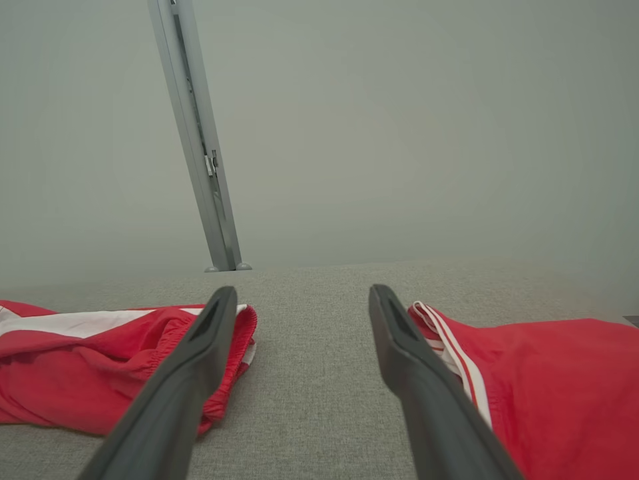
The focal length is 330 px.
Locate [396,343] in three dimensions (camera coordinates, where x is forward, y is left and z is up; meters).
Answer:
(0.082, -0.019, -0.026)

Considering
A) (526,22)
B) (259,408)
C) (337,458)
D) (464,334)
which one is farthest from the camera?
(526,22)

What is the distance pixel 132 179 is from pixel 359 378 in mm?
676

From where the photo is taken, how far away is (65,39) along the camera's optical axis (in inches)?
23.78

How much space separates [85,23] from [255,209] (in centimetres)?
46.5

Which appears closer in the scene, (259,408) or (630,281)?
(259,408)

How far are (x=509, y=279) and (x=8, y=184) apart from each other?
101.4 cm

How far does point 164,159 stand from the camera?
69.0cm

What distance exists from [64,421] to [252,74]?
0.61m

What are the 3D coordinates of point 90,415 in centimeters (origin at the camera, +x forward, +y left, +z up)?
(20.8, 16.1, -12.2)

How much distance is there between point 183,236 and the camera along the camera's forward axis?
0.76 meters

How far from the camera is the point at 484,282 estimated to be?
0.41m

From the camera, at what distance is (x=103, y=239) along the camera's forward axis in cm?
76.2

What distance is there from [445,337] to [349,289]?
6.48 inches

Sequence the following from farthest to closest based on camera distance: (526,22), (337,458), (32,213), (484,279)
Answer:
(32,213), (526,22), (484,279), (337,458)

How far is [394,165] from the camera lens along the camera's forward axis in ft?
2.25

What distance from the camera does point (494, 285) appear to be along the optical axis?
400 millimetres

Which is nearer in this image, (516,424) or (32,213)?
(516,424)

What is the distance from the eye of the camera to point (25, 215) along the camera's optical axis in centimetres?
74.2

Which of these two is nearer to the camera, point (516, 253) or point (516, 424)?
point (516, 424)

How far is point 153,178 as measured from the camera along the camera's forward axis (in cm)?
70.5

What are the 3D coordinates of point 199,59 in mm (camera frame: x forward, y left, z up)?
(627, 227, 340)

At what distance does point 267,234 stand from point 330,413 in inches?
22.33
